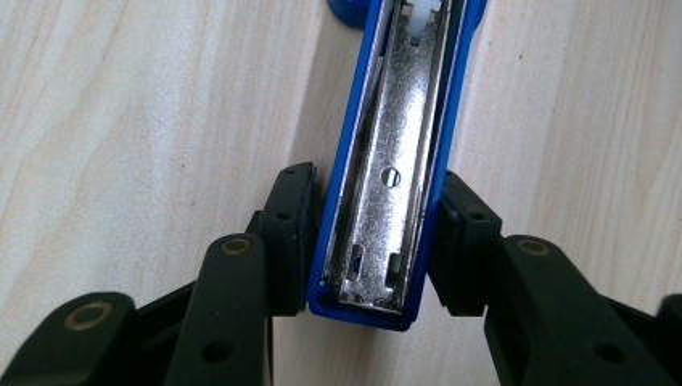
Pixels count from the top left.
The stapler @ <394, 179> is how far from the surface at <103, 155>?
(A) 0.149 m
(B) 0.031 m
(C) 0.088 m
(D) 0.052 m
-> (C) 0.088 m
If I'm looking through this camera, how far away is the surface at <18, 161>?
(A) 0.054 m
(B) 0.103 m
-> (B) 0.103 m
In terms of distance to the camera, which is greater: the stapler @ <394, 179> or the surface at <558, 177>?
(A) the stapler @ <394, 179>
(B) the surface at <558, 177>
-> (B) the surface at <558, 177>
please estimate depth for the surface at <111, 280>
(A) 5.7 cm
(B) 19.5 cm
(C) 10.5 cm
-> (C) 10.5 cm
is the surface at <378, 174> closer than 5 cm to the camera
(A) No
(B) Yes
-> (A) No
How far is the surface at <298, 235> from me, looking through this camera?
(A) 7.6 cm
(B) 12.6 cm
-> (A) 7.6 cm
